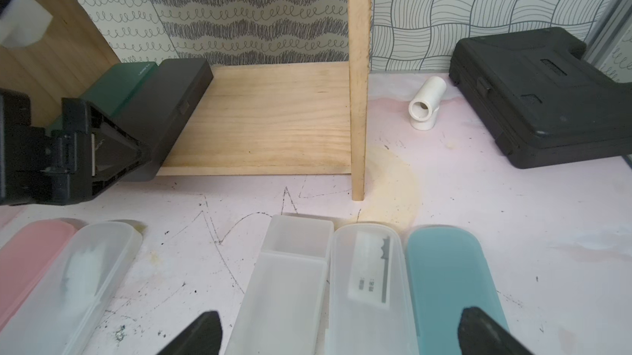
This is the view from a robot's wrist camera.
[request] I need to point straight at the labelled frosted case near [372, 353]. How much left/right, how much up/down?
[reply] Move 2.8 cm right and 12.8 cm down to align with the labelled frosted case near [372, 353].
[request] In image terms, is the label near [372, 247] left of the end effector? Write 1 for yes and 0 for no.
[reply] 0
[request] Along the approach direction, how far must the gripper still advance to reach the labelled frosted case near [372, 353]?
[reply] Approx. 6.5 cm.
[request] How far does the hand need to go straight ahead to be even with the label near [372, 247]?
[reply] 14.6 cm in the pointing direction.
[request] Side of the pink case near [41, 235] with respect to the end effector: left or right?
[reply] I'd say left.
